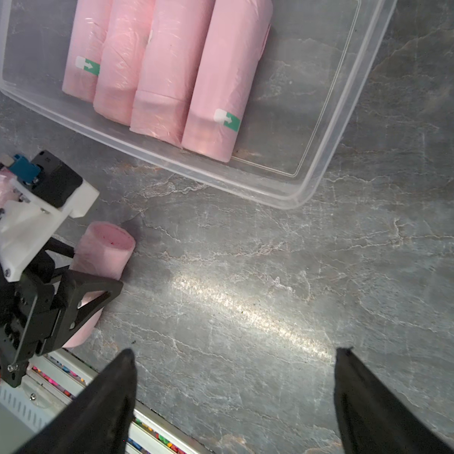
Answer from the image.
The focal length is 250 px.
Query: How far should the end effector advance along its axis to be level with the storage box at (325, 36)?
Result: I'd say 20.0 centimetres.
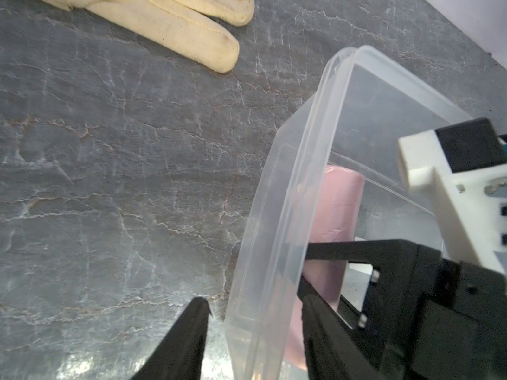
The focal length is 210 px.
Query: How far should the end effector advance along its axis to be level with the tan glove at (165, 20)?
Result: I'd say 13.0 centimetres.
